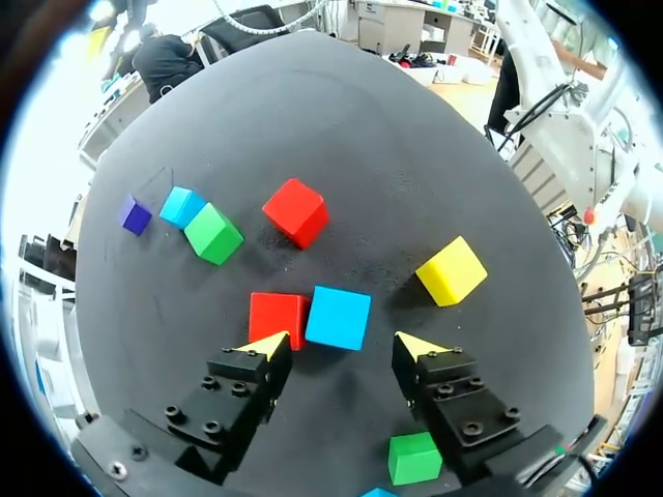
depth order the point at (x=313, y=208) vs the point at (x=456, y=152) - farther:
point at (x=456, y=152)
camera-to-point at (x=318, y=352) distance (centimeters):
13
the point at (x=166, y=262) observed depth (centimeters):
16
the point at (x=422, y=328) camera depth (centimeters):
13
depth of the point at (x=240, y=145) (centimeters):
19
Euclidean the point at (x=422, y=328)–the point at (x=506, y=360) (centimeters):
8
